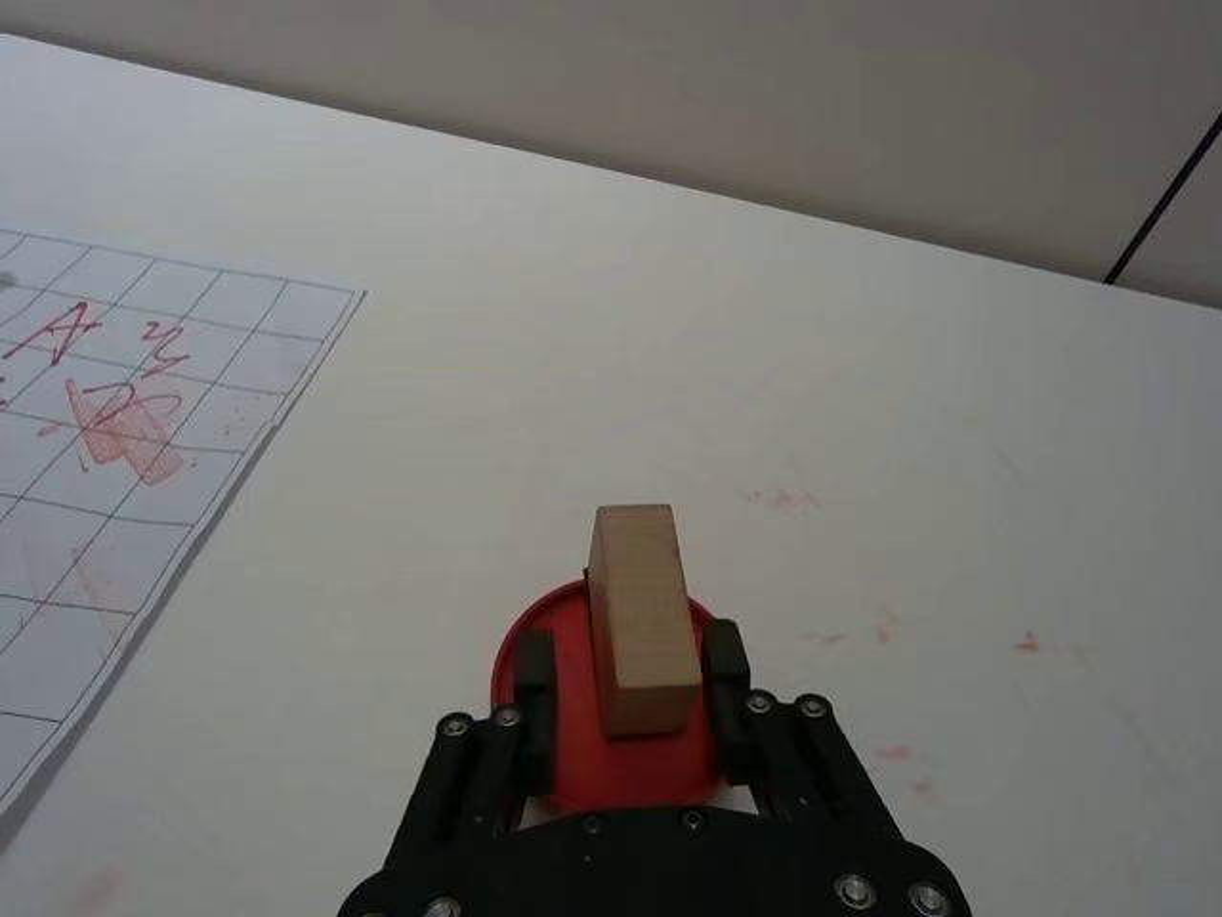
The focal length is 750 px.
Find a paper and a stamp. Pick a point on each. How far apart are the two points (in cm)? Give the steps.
Paper: at (115, 554), depth ≈ 21.1 cm
Stamp: at (634, 602), depth ≈ 16.5 cm
Gap in the image plane ≈ 14.5 cm
Depth gap = 21.1 - 16.5 = 4.6 cm
Total distance = sqrt(gap in the image plane^2 + depth gap^2) = sqrt(14.5^2 + 4.6^2) = 15.2 cm
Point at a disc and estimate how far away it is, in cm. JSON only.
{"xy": [611, 767], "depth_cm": 16.4}
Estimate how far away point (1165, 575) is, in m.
0.244
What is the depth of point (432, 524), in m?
0.228
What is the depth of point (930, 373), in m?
0.298
